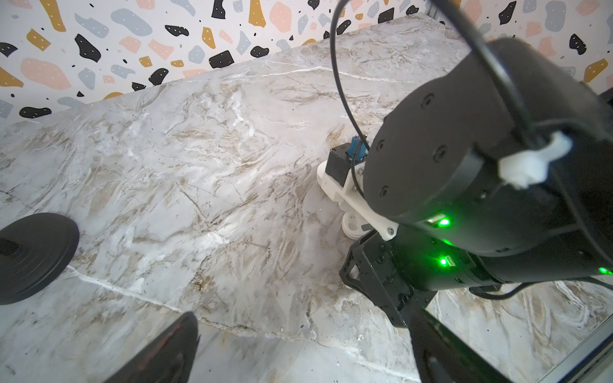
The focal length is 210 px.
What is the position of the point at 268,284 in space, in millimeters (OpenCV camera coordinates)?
(-43, 97, 270)

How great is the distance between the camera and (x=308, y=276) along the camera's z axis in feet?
0.90

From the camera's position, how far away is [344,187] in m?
0.20

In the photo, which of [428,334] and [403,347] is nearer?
[428,334]

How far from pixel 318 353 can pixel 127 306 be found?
0.23 metres

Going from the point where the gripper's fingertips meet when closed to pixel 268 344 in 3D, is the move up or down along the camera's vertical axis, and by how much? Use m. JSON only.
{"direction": "down", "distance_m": 0.097}

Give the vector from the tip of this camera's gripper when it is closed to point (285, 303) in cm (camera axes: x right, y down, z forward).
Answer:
(-1.9, 6.3, 16.4)

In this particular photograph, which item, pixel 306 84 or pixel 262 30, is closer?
pixel 306 84

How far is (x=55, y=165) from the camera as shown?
37.5 cm

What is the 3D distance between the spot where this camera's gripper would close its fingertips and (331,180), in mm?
144

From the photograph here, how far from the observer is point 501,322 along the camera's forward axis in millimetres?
244

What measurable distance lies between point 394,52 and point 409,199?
614 mm

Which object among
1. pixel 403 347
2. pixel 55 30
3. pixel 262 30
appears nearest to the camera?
pixel 403 347

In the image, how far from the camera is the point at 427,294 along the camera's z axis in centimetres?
17.3

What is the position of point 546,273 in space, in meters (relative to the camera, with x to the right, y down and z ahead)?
(0.118, 0.032, 0.103)

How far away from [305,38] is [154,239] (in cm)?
58.9

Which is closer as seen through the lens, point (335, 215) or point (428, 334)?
point (428, 334)

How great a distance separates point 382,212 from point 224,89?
1.627ft

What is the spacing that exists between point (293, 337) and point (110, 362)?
0.655 feet

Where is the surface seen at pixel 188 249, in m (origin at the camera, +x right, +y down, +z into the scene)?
(-0.157, 0.061, 0.294)

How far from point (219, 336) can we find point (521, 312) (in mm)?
349

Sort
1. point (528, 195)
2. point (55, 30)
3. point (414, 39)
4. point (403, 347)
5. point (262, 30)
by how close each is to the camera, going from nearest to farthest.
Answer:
point (528, 195) < point (403, 347) < point (55, 30) < point (262, 30) < point (414, 39)

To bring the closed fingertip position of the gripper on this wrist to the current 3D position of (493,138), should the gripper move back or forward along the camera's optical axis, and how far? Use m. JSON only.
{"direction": "back", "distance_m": 0.034}

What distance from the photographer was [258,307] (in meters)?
0.26

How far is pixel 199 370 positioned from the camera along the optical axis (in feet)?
0.75

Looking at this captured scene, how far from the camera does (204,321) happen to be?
0.25 meters

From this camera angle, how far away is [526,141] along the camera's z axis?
5.5cm
